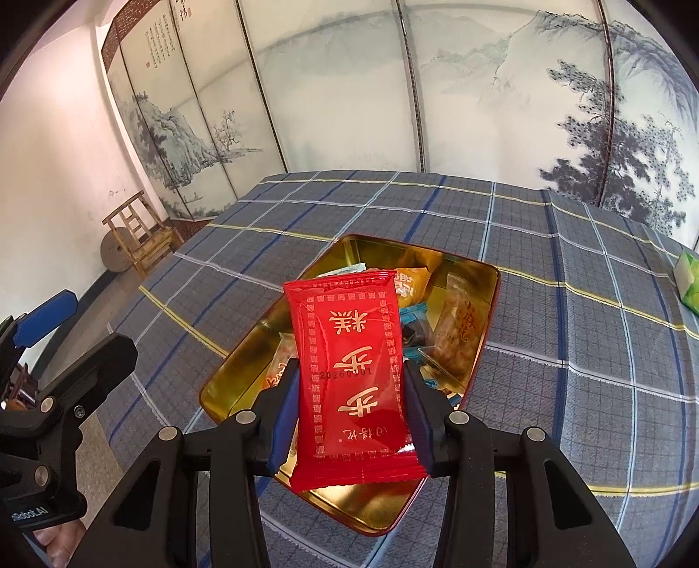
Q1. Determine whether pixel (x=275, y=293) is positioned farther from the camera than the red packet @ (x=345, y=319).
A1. yes

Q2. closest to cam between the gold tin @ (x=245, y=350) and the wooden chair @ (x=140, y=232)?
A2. gold tin

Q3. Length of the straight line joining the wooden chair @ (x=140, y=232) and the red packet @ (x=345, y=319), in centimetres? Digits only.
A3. 223.5

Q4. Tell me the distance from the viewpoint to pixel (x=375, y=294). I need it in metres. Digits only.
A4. 0.135

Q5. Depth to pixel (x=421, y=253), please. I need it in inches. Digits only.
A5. 10.5

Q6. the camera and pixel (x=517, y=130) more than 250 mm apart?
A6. yes

